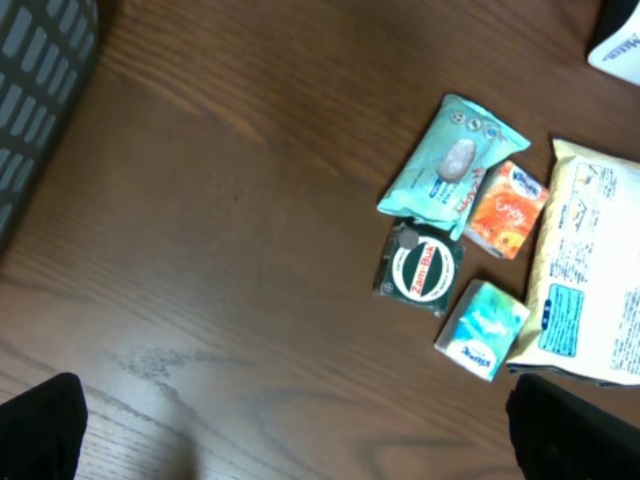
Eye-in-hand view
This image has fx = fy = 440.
Tell me the sideways distance I'd have to cover to line up with the small orange packet. No need to be exact.
Right 8 inches
How far is the small orange packet from me, looking through this camera? No need to be exact.
15 inches
